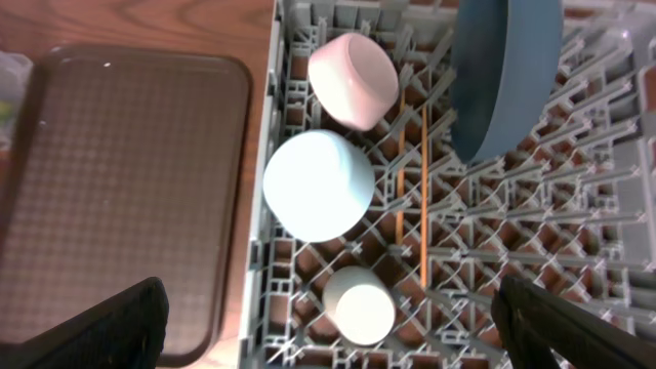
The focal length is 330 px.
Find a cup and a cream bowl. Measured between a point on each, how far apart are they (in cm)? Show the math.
Cup: at (359, 309), depth ≈ 32.9 cm
Cream bowl: at (354, 80), depth ≈ 35.8 cm
Difference in the image plane ≈ 23.5 cm
Depth difference = 35.8 - 32.9 = 2.9 cm
Total distance = √(difference in the image plane² + depth difference²) = √(23.5² + 2.9²) = 23.7 cm
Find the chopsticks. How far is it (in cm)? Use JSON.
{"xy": [423, 195], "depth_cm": 43.5}
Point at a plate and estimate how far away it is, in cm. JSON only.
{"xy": [507, 72], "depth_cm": 23.4}
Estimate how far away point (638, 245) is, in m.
0.41
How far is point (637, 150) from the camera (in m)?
0.42
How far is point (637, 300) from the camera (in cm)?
40.9
